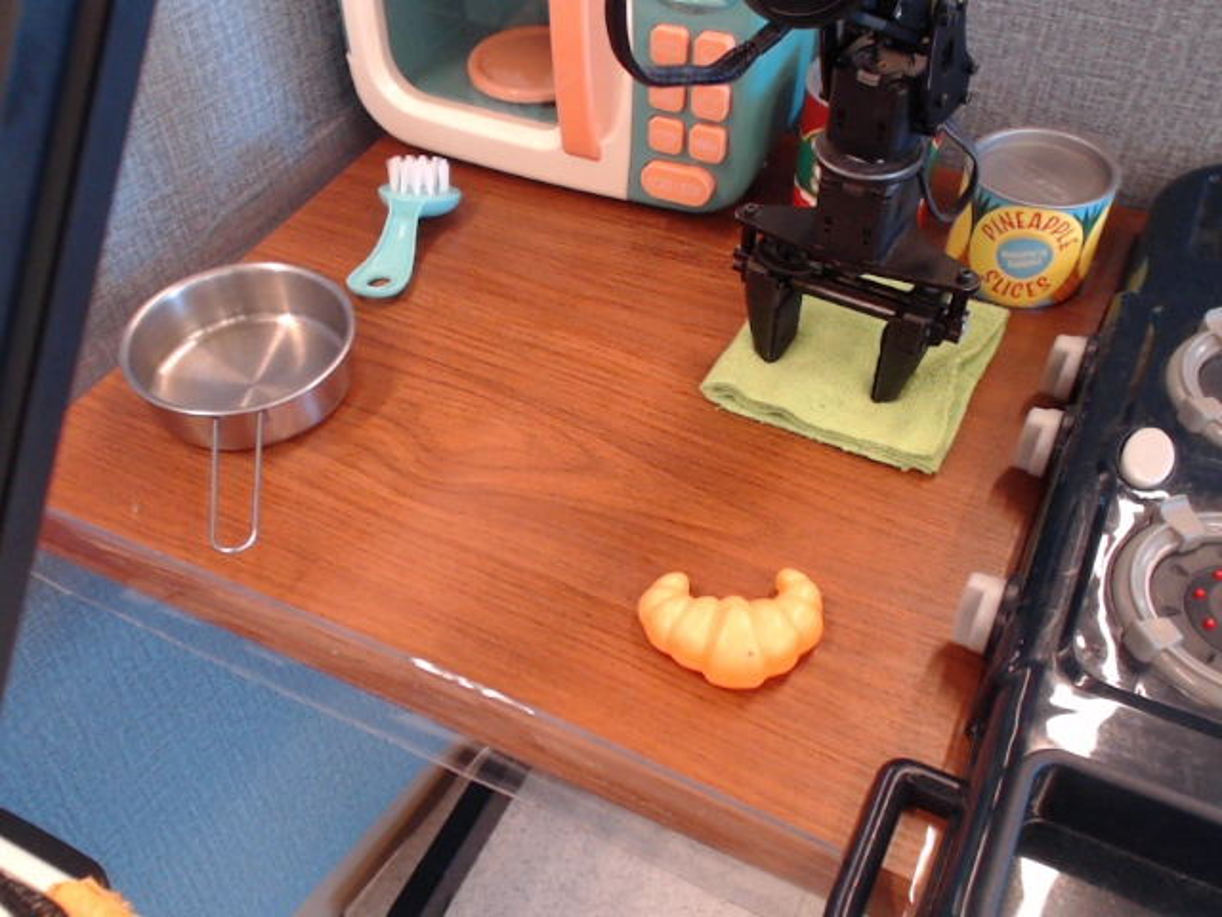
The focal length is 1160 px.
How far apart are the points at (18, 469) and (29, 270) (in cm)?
2.8
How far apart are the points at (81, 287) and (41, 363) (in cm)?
1.2
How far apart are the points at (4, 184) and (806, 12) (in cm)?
23.9
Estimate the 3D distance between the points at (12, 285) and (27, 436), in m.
0.022
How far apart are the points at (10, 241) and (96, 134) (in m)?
0.018
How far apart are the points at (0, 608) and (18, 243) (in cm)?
5.4
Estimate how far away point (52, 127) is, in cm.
14.7
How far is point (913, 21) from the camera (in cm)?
36.7
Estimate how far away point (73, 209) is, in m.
0.154
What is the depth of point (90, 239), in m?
0.158
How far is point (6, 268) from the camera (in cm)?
14.9
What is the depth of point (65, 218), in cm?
15.4
